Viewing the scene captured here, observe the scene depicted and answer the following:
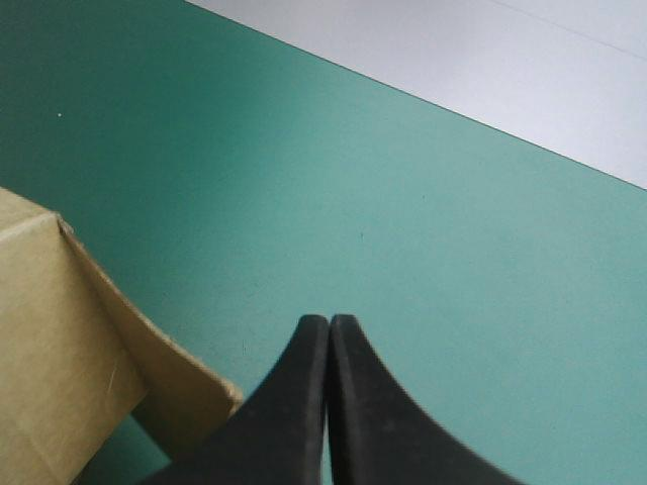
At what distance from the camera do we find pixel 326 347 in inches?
3.99

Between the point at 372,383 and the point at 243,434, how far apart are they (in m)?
0.026

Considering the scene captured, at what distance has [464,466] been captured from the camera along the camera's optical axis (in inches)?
2.51

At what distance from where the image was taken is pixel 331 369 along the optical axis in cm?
9.9

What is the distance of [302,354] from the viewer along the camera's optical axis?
0.319 ft

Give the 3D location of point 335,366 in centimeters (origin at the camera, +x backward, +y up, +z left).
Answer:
(-9.6, -2.8, -0.2)

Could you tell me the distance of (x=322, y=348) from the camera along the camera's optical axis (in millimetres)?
100

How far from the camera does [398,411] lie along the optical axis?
0.079m

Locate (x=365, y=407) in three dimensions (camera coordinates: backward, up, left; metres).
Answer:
(-0.079, -0.030, -0.007)

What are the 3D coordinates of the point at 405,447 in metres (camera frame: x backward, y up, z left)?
(-0.068, -0.031, -0.011)

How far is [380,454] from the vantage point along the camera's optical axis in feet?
0.218

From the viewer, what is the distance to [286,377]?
0.088m

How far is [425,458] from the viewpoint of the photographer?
0.214ft
